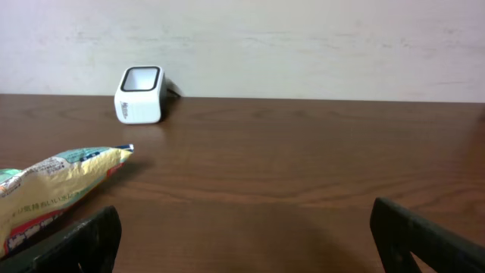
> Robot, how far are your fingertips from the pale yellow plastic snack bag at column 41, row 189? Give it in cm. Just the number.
25.5
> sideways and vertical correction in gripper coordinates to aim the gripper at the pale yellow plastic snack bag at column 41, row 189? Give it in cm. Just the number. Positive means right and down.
[-20.4, 8.2]
